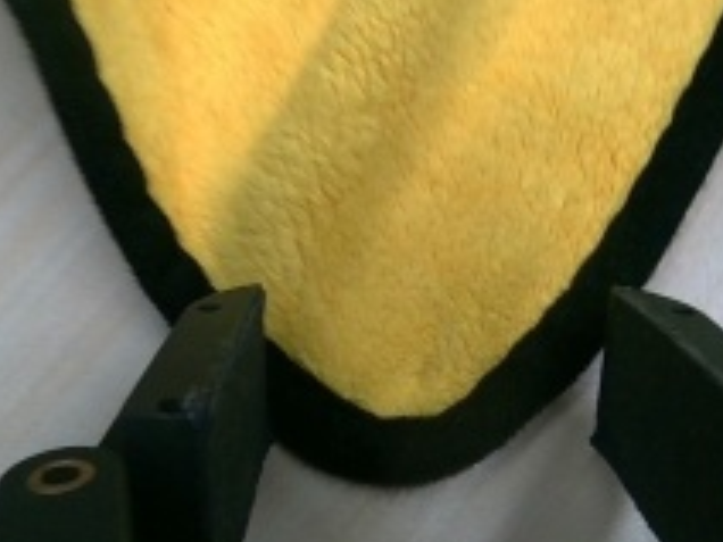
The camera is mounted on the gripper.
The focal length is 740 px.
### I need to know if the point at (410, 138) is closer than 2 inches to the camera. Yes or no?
No

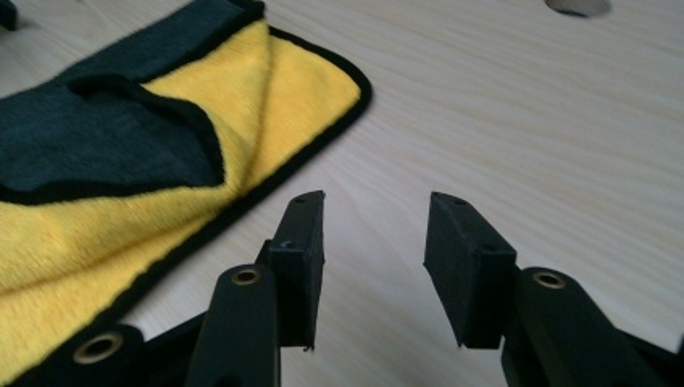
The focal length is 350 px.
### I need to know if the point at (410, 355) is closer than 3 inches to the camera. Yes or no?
No

